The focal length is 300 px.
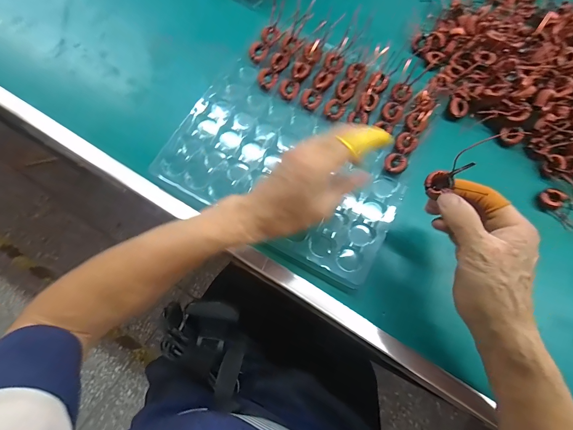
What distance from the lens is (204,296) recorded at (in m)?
0.477

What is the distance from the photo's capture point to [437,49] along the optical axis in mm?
417

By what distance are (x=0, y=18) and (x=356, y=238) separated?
624mm

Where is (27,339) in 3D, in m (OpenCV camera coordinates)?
(-0.213, 0.103, 0.243)

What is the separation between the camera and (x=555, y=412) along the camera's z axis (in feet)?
0.745

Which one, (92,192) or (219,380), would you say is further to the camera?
(92,192)

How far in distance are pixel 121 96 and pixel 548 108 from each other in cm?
55.0

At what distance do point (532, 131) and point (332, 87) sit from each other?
10.21 inches

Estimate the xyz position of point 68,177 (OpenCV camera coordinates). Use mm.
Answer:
(-842, -144, 1142)

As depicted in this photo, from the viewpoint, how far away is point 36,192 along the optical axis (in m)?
1.134

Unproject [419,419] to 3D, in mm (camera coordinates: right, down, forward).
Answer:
(415, 639, 922)

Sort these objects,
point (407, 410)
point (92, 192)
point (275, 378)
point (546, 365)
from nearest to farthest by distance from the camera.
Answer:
point (546, 365), point (275, 378), point (407, 410), point (92, 192)

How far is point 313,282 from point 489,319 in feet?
0.566

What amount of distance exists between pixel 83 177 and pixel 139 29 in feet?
2.958

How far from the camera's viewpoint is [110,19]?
44.5 cm

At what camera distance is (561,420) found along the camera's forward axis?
0.741 feet

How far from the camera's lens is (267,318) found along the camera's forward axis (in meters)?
0.470

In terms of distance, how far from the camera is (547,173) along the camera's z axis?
1.211ft

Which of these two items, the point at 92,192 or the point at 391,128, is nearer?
the point at 391,128

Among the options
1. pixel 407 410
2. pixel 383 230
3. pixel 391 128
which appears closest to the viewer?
pixel 383 230

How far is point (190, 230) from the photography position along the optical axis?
26.9cm

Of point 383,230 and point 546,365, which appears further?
point 383,230

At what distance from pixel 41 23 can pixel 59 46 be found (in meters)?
0.054
